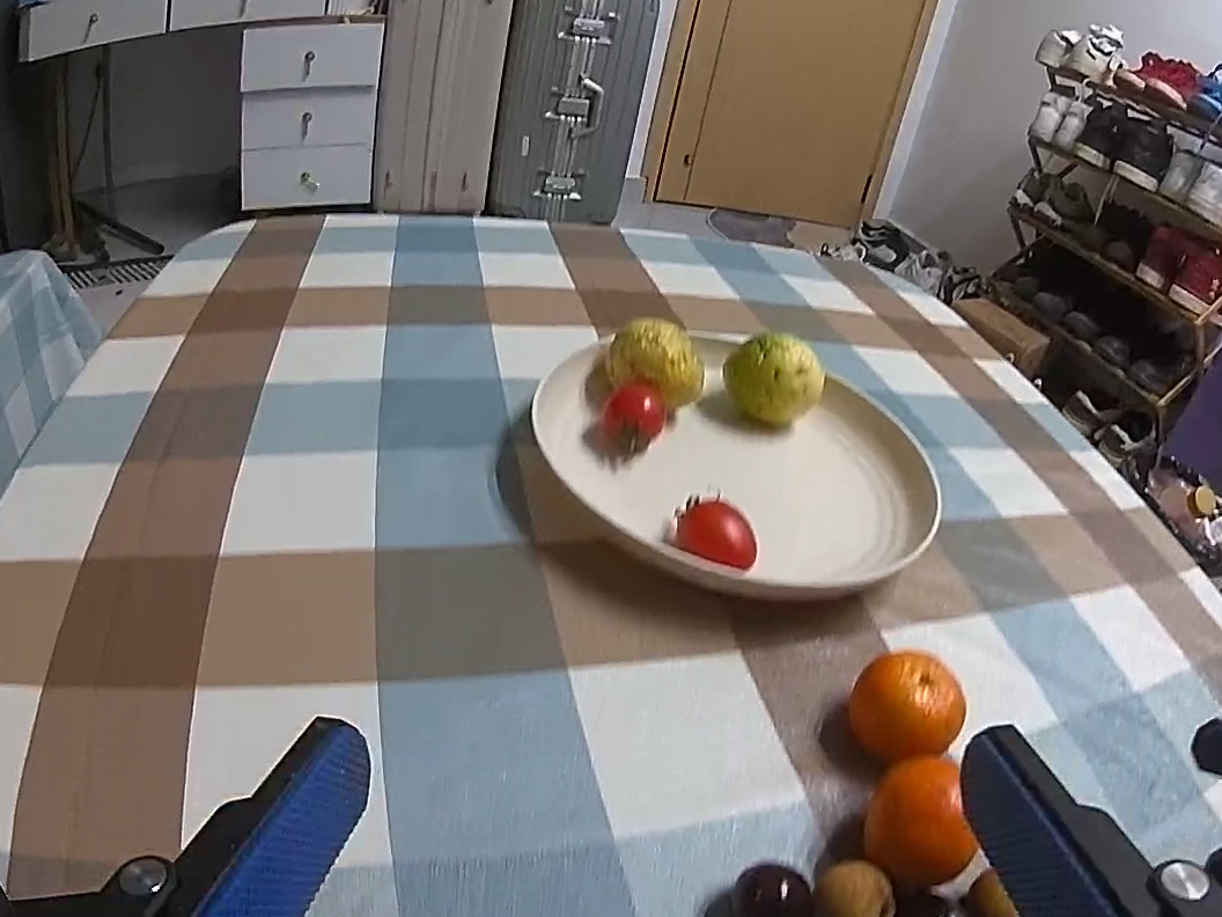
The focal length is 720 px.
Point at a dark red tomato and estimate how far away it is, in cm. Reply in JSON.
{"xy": [711, 527], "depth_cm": 27.7}
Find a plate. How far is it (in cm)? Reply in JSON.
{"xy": [839, 496], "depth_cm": 35.3}
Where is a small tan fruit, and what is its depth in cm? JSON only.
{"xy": [852, 893], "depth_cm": 17.4}
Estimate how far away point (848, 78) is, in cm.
216.4
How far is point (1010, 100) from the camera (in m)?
1.884
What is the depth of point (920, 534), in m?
0.312
